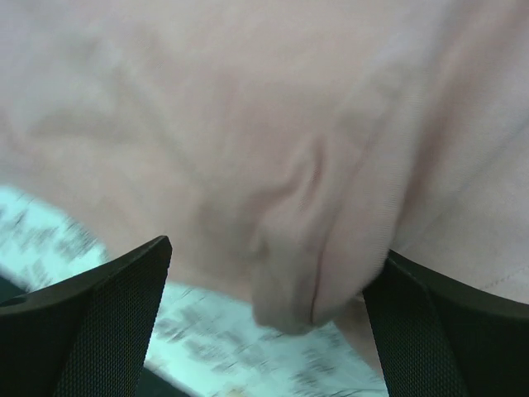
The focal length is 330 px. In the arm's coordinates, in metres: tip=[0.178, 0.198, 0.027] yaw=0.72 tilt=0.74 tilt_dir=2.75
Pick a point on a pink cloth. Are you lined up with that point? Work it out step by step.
Pink cloth: pixel (296, 138)
Going straight down, the gripper lands at: (269, 237)
Gap right in the picture ~ 0.010 m
Gap up in the picture ~ 0.047 m
Picture right, in the arm's axes = (cos(yaw), sin(yaw)) = (cos(0.72), sin(0.72)) = (0.752, 0.659)
Picture up, in the arm's axes = (-sin(yaw), cos(yaw)) = (-0.659, 0.752)
Move = gap right * picture right + gap up * picture up = 0.010 * (0.752, 0.659) + 0.047 * (-0.659, 0.752) = (-0.023, 0.042) m
New position = tip + move = (0.178, 0.198) + (-0.023, 0.042) = (0.155, 0.240) m
Distance to move = sqrt((-0.023)**2 + 0.042**2) = 0.048 m
Lined up (within 0.02 m)? 0.048 >= 0.02, so no
